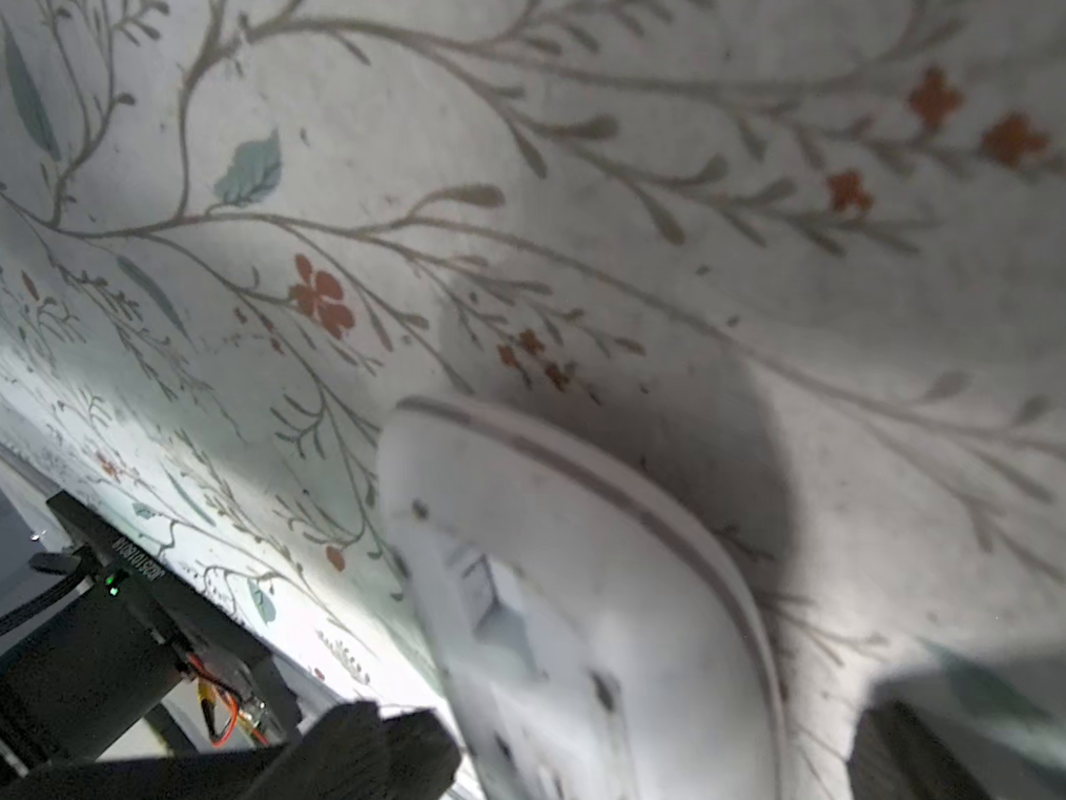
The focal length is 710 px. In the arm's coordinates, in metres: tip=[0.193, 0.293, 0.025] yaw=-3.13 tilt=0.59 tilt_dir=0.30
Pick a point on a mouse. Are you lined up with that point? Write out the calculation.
Mouse: at (630, 681)
Spot straight below the gripper: (629, 741)
Offset right in the image: about 0.000 m
Offset up in the image: about 0.016 m
Image right, in the arm's axes = (cos(yaw), sin(yaw)) = (cos(-3.13), sin(-3.13)) = (-1.000, -0.012)
Image up, in the arm's axes = (-sin(yaw), cos(yaw)) = (0.012, -1.000)
Move = offset right * image right + offset up * image up = 0.000 * (-1.000, -0.012) + 0.016 * (0.012, -1.000) = (0.000, -0.016) m
New position = tip + move = (0.193, 0.293) + (0.000, -0.016) = (0.193, 0.277) m
Distance to move = sqrt(0.000^2 + (-0.016)^2) = 0.016 m
Lined up (within 0.02 m)? 0.016 < 0.02, so yes
